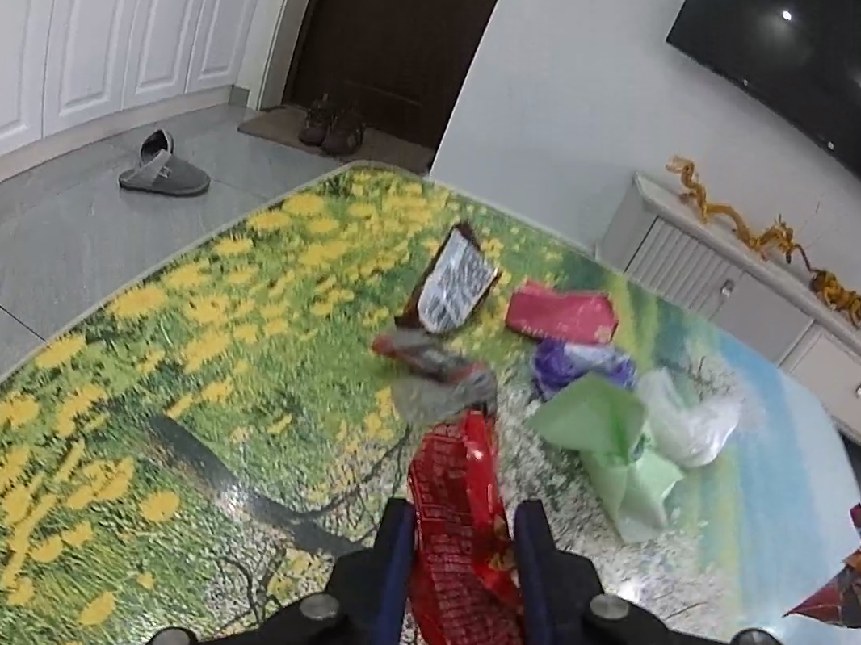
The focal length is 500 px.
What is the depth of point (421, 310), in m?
0.27
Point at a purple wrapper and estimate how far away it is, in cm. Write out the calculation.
Position in the image: (560, 362)
Endpoints: (532, 371), (630, 358)
Span in pixels = √((630 − 532)² + (371 − 358)²) = 99 px
Actual span ≈ 6.0 cm
Depth = focal length × actual span ÷ span in pixels = 500 × 6.0 ÷ 99 = 30.3 cm
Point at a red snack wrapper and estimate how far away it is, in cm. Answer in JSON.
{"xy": [465, 599], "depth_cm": 10.8}
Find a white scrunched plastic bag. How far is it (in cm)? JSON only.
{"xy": [695, 435], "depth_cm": 26.5}
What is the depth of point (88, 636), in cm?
11.3
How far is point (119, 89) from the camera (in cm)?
118.3
